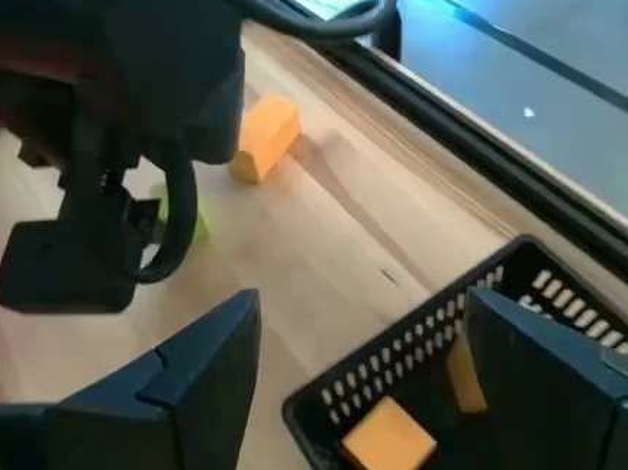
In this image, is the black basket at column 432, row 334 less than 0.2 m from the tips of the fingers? yes
